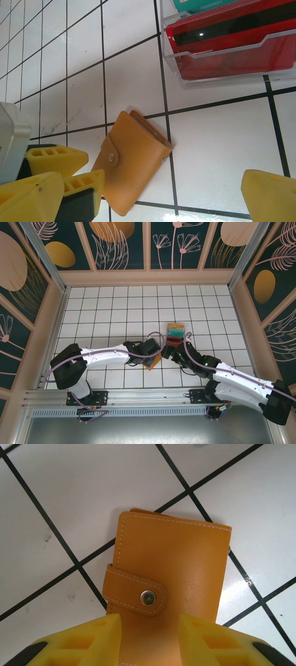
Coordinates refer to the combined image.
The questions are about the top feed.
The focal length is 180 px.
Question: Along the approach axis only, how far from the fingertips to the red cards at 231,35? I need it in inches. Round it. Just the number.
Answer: 3

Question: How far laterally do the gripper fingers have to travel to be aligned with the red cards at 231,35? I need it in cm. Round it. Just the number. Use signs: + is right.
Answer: +6

